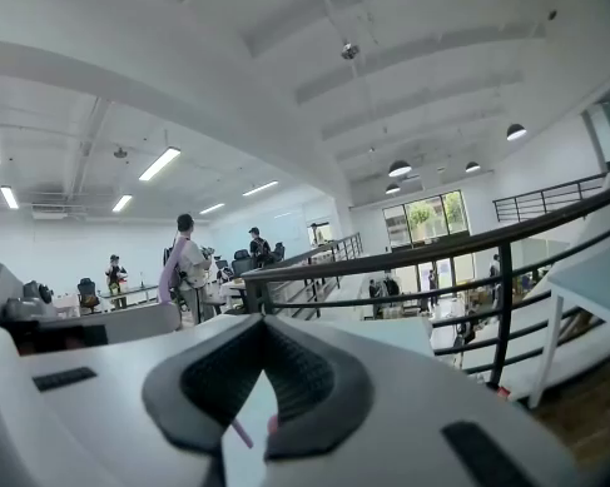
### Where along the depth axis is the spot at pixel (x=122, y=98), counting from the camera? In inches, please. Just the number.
21.3

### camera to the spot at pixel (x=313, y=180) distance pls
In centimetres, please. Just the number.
316.4

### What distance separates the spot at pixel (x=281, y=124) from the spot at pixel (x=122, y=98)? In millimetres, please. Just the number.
1884

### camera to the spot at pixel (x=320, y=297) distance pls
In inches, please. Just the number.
102.1

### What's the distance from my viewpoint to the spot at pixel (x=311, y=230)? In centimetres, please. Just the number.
532.1

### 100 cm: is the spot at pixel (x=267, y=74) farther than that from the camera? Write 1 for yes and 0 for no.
1

